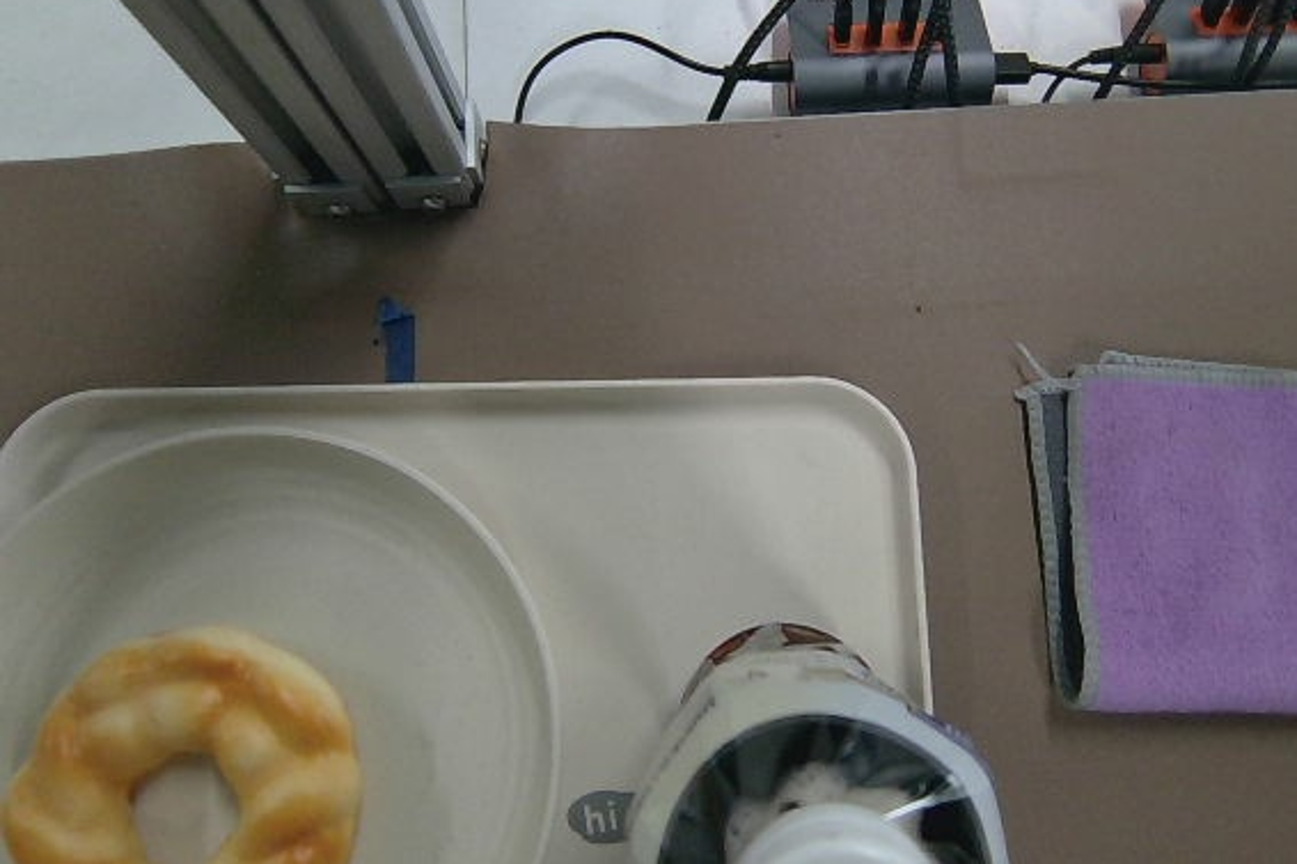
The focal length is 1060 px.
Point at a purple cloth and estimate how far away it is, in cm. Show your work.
Pixel: (1266, 569)
Opposite edges: (1259, 710), (1269, 371)
Size in pixels = √((1269 - 1259)² + (710 - 371)²) = 339 px
True size ≈ 11.5 cm
Depth = focal length · true size / size in pixels = 1060 · 11.5 / 339 = 36.0 cm
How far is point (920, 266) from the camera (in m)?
0.389
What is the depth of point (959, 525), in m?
0.367
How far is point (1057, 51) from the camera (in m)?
0.526
